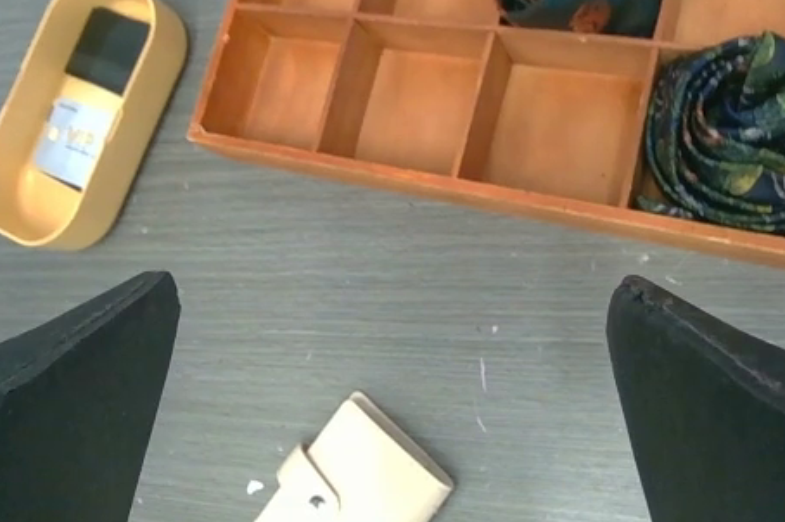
Q: Quick check: is the hand left or right of the card holder seen at (362, 495) in the frame?
(A) right (B) left
A: A
Q: In the displayed image, does the tray seen at (376, 89) lie down or up relative to the card holder seen at (362, 495)?
(A) up (B) down
A: A
Q: Which way do you shift the gripper sideways to narrow the gap between it and the tray seen at (376, 89)?
(A) right (B) left
A: B
